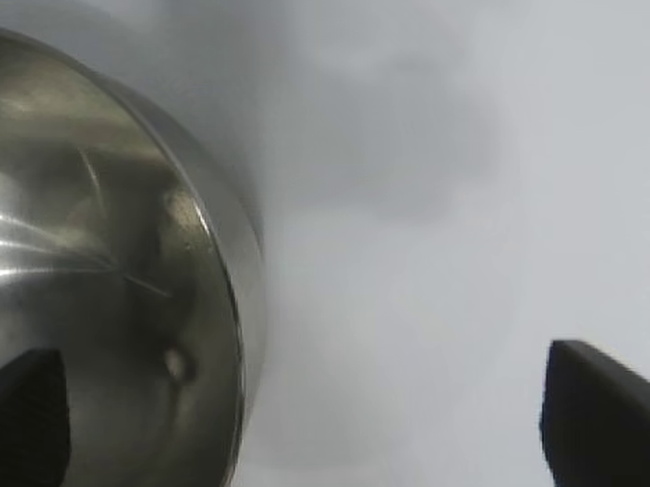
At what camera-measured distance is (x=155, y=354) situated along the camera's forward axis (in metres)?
0.33

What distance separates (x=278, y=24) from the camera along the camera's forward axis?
0.30m

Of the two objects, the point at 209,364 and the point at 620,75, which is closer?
the point at 620,75

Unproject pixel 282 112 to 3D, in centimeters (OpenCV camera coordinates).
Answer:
(-1.8, -5.7, 30.5)

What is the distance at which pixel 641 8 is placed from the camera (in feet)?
0.87

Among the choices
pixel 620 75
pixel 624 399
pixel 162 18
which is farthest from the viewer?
pixel 162 18

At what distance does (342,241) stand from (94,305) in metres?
0.12

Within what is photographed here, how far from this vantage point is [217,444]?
0.27m

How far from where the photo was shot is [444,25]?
0.28m

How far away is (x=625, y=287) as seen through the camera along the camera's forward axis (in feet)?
0.91

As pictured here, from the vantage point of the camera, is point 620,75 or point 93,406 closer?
point 620,75

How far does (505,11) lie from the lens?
0.909ft

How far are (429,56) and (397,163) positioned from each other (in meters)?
0.04

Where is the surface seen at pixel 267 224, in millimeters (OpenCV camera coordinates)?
(-26, -8, 314)

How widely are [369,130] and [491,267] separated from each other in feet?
0.24

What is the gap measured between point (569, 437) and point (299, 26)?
0.741ft

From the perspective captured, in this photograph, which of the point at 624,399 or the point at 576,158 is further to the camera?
the point at 576,158

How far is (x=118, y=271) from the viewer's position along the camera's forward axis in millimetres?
329

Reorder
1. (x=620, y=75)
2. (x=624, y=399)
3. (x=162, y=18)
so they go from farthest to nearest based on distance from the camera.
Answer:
(x=162, y=18)
(x=620, y=75)
(x=624, y=399)

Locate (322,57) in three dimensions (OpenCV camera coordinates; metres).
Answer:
(-0.001, -0.079, 0.298)

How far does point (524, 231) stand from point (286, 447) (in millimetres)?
142

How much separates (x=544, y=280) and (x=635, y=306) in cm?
3.4

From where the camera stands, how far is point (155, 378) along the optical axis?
0.33 m
